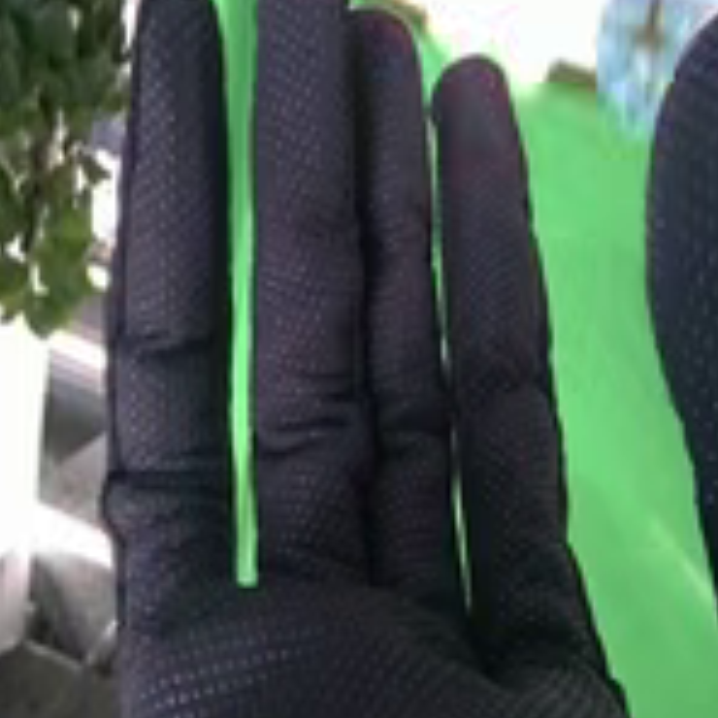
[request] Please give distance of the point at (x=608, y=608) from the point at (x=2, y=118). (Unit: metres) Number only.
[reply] 2.566
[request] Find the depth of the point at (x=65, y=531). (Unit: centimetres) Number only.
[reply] 325.7
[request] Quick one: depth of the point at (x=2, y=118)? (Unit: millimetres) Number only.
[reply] 2368
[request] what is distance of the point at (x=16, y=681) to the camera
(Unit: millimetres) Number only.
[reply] 2859
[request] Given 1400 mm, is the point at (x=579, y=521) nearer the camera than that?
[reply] Yep
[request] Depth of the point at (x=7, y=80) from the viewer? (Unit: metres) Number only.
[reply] 2.329
